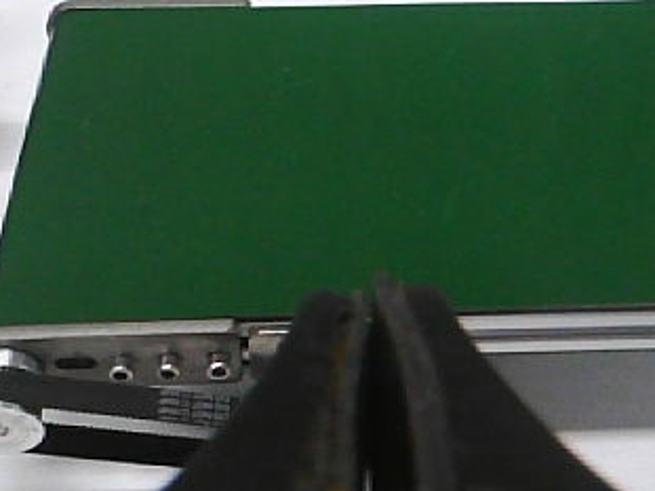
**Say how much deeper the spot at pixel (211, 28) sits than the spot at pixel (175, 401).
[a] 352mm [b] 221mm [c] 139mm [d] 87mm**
[d] 87mm

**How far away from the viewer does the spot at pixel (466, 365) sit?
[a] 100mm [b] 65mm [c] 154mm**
[a] 100mm

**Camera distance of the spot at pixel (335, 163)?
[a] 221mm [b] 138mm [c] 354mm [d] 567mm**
[c] 354mm

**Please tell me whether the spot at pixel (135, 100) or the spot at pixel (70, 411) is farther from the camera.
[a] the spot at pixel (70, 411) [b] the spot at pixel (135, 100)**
[b] the spot at pixel (135, 100)

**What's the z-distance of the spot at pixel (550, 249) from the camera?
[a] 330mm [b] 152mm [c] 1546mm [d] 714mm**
[a] 330mm

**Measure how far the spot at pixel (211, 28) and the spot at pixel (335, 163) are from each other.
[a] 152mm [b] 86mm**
[b] 86mm

